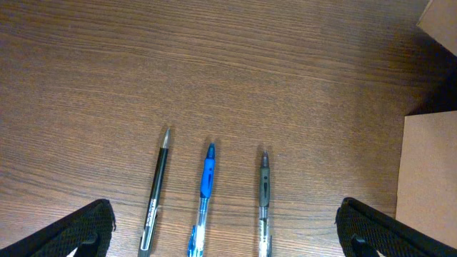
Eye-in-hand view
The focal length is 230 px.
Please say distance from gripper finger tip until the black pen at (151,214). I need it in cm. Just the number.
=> 17.6
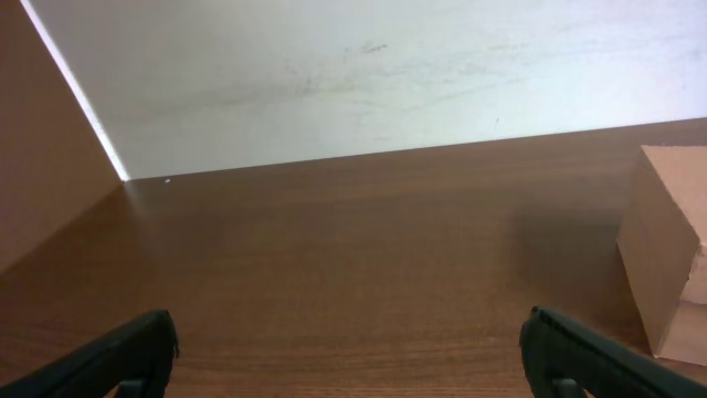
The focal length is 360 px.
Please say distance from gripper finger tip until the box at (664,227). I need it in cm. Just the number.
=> 26.3
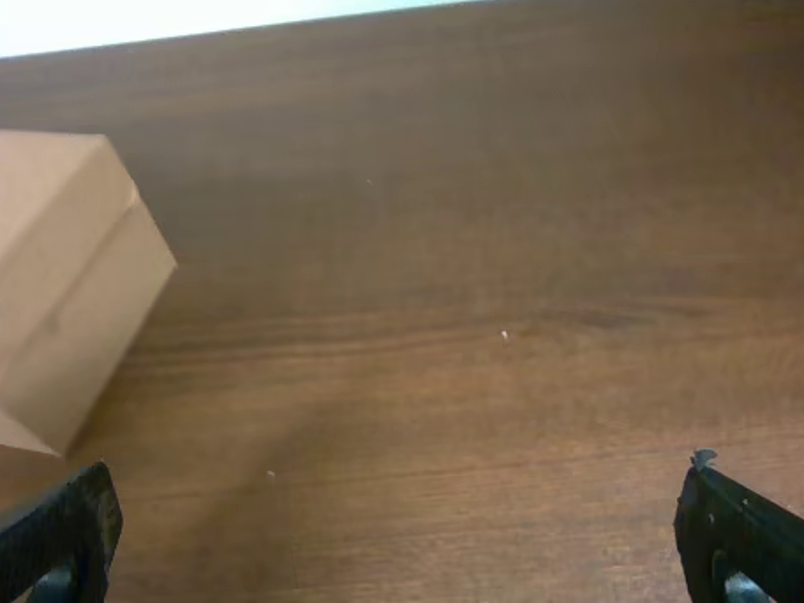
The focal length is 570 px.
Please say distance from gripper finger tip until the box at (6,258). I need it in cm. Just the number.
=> 22.5
